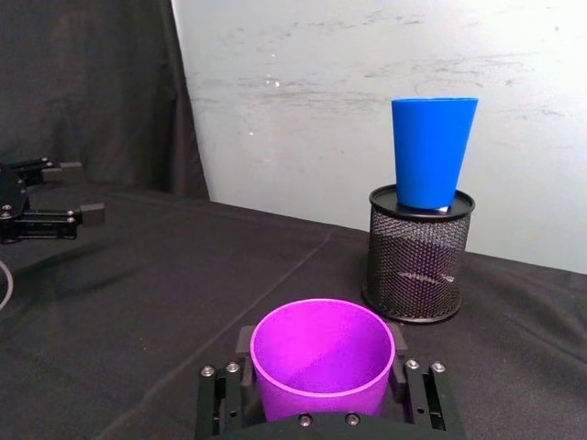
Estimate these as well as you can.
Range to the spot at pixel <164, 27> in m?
It's 0.853 m away.

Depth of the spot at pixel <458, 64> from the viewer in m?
Somewhere near 0.590 m.

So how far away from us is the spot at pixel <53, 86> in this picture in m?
Around 0.690 m.

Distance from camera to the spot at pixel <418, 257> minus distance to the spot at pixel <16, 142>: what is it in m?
That's about -0.385 m.

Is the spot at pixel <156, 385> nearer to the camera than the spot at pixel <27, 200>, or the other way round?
The spot at pixel <156, 385> is the nearer one.

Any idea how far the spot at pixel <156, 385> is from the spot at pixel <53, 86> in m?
About 0.685 m, straight-line.

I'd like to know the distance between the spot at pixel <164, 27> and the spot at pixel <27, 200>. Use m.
About 0.718 m, straight-line.

